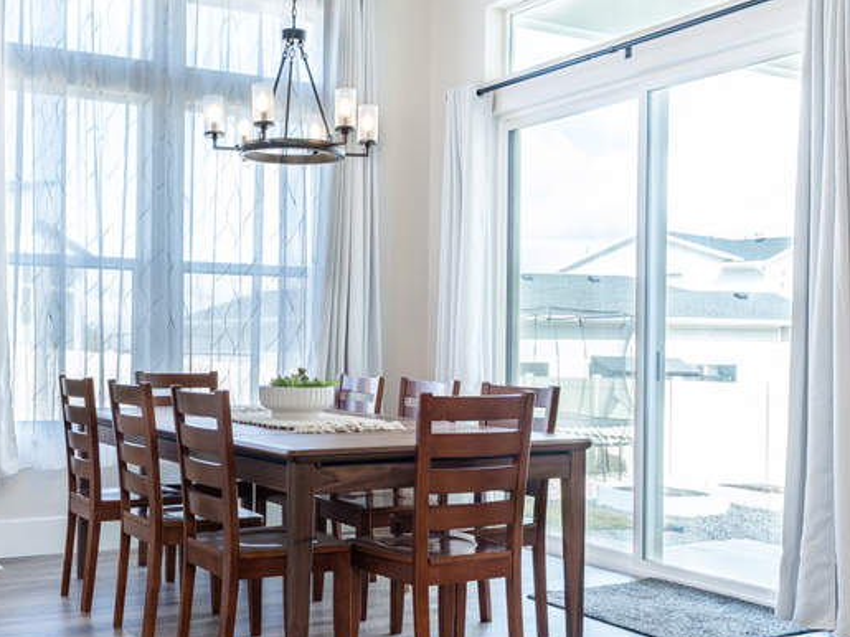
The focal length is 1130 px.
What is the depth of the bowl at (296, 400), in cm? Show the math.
Edges: (260, 402), (333, 402)
Actual span ≈ 30.6 cm
Span in the image = 333 - 260 = 73 px
Distance from the camera = focal length × actual span / span in the image = 1130 × 30.6 / 73 = 473.7 cm
